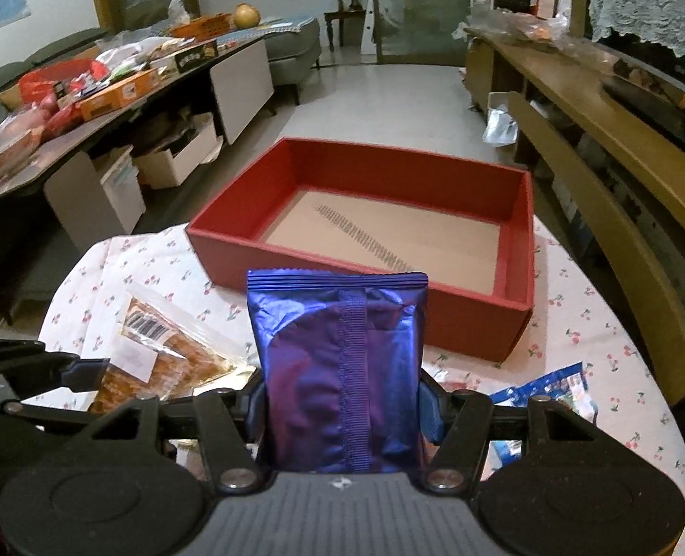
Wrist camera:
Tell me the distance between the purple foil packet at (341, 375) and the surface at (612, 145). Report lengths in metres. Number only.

0.382

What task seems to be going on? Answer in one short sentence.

A gripper is holding a shiny foil packet, seemingly to put it in the red box.

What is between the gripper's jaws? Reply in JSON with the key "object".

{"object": "blue-purple foil packet"}

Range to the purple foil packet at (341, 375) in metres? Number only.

0.117

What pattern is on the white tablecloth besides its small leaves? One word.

Floral

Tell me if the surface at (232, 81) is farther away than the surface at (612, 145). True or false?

True

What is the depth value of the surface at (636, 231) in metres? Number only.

0.281

